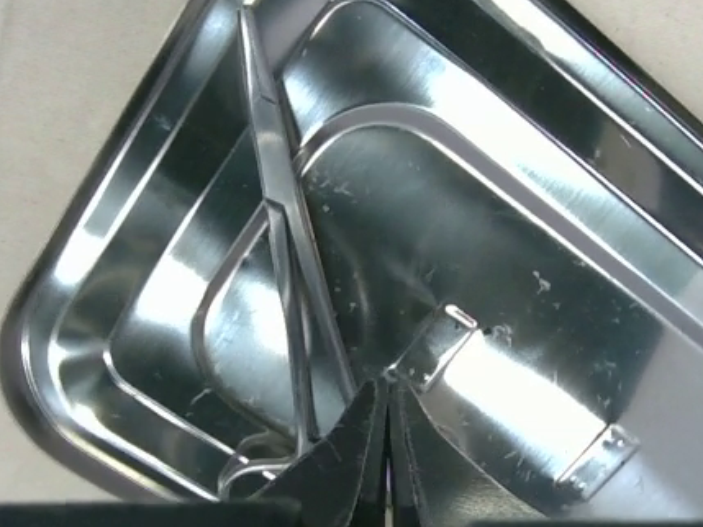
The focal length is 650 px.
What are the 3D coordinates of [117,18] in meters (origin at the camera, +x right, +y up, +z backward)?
(-0.053, 0.055, -0.154)

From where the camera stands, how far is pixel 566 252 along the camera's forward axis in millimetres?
162

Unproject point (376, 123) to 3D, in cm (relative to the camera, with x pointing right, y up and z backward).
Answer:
(0.6, 3.3, -15.6)

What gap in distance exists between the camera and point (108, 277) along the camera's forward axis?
16.7 cm

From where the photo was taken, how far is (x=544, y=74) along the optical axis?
0.498 ft

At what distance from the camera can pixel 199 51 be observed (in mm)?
154

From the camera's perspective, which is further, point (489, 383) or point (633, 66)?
point (489, 383)

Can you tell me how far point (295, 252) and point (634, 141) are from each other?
0.09m

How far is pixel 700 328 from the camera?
166 mm

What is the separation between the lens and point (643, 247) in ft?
0.53

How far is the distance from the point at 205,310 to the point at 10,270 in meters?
0.05

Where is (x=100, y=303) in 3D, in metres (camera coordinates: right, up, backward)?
(-0.064, -0.011, -0.169)

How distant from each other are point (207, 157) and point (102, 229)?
3.3cm

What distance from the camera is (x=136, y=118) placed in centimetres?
15.8

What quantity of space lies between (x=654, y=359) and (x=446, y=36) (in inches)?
3.94

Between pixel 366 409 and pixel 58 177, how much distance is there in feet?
0.33

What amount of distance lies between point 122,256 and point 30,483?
0.08m

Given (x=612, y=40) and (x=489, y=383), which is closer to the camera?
(x=612, y=40)

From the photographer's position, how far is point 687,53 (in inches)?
5.90

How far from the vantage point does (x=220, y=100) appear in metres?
0.16
